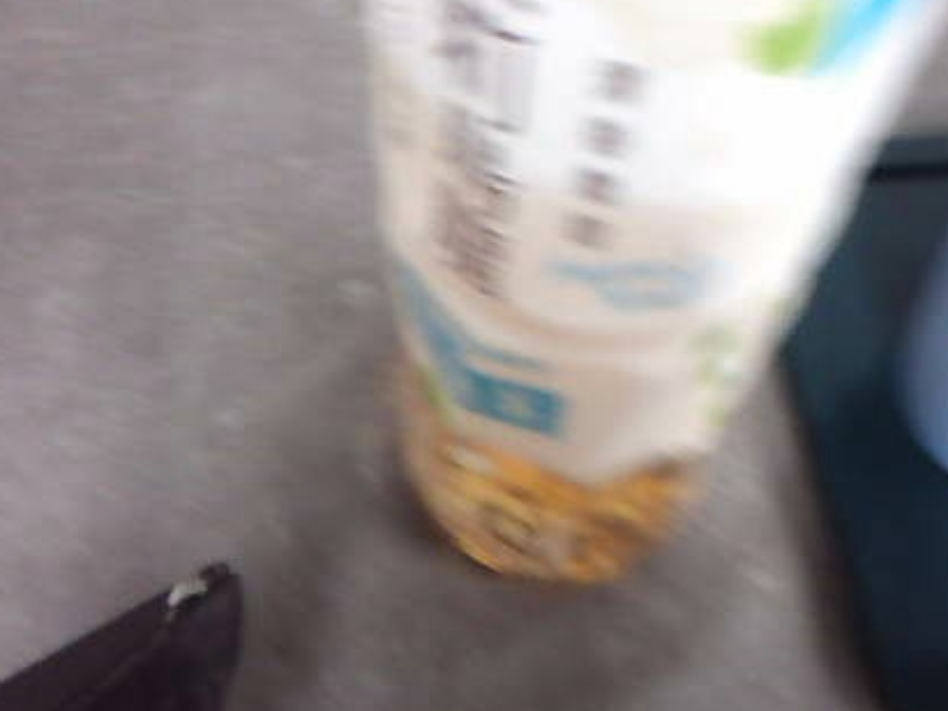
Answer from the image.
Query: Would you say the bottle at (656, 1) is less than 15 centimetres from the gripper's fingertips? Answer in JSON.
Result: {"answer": true}
